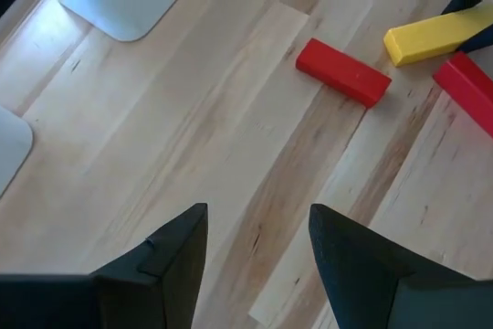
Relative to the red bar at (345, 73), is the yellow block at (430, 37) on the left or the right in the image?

Right.

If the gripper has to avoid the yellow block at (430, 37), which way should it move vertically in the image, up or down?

Down.

